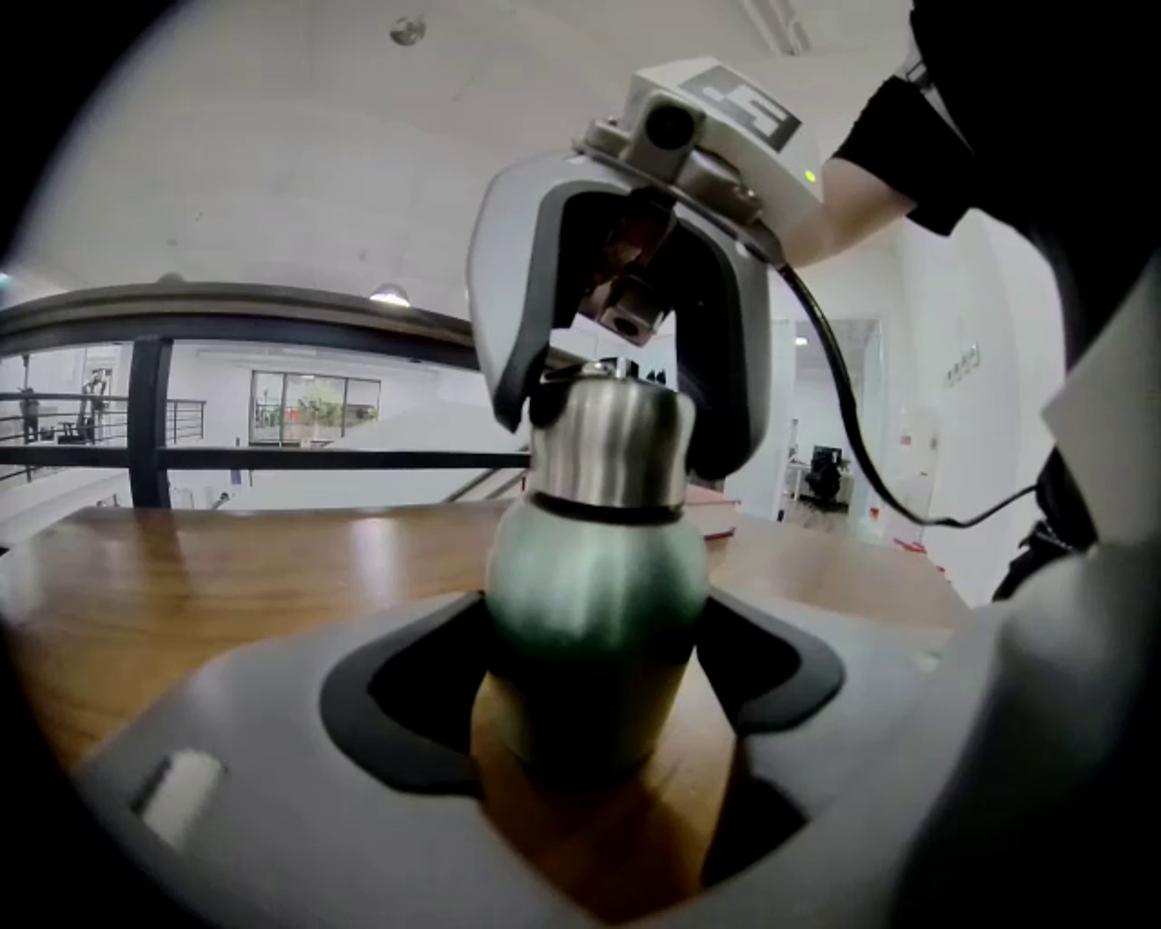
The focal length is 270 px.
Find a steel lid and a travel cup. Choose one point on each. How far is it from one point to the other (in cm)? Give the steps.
Steel lid: at (612, 434), depth ≈ 7.6 cm
Travel cup: at (597, 581), depth ≈ 7.5 cm
Offset across the image ≈ 4.3 cm
Depth offset = 7.6 − 7.5 = 0.1 cm
Distance = √(offset across the image² + depth offset²) = √(4.3² + 0.1²) = 4.3 cm
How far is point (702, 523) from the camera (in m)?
0.329
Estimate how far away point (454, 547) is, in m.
0.243
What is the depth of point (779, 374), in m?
2.450
